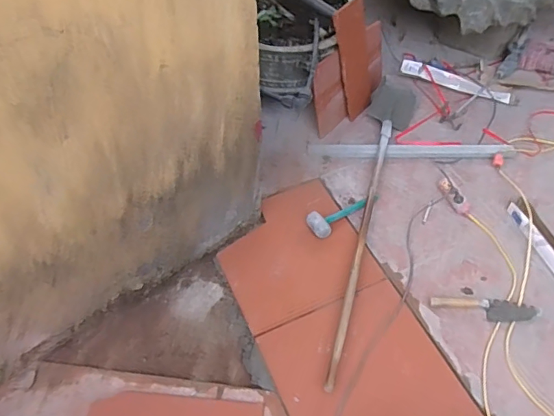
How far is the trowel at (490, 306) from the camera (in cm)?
151.5
